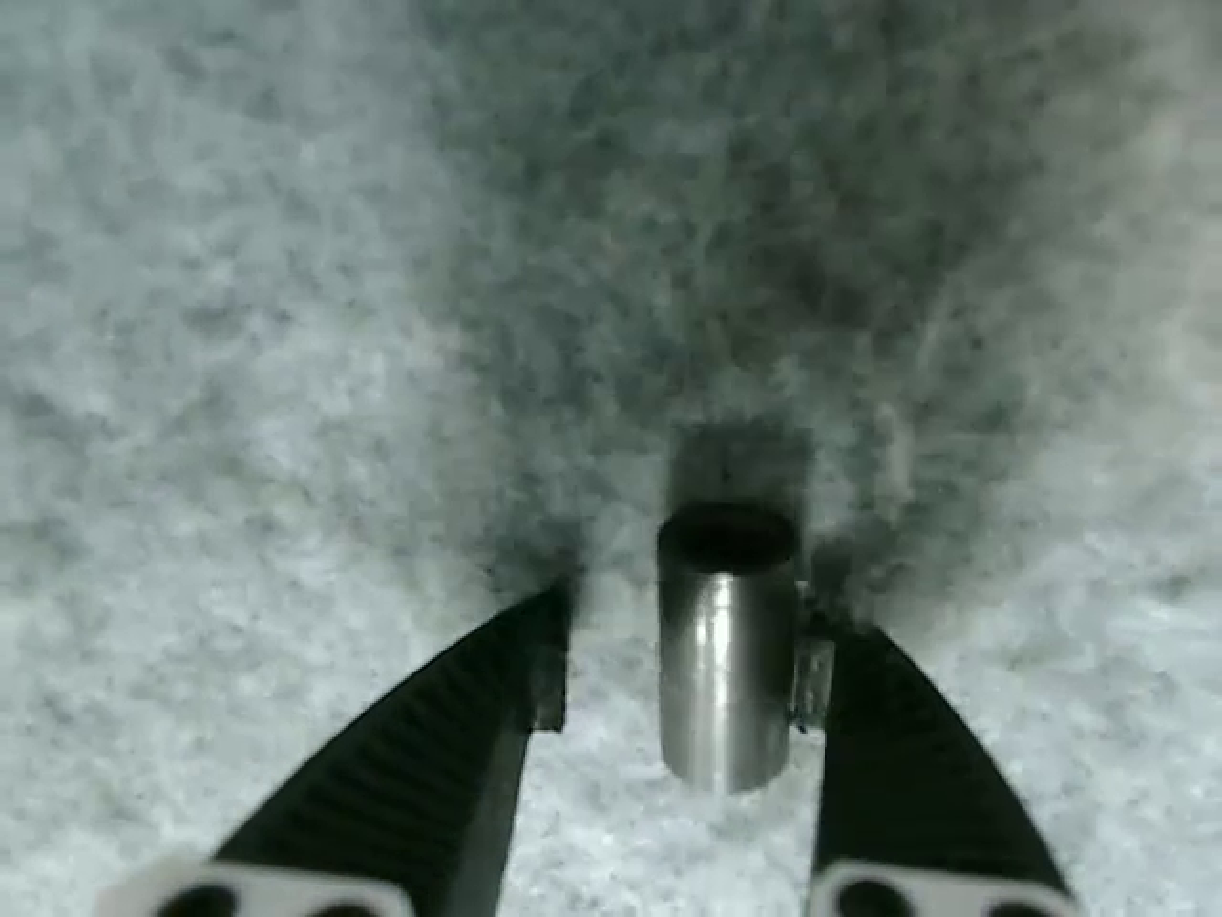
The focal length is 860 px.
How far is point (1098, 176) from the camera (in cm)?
10.1
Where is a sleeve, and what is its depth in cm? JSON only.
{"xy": [726, 652], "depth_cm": 10.6}
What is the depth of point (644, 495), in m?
0.11
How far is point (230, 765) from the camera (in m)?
0.13
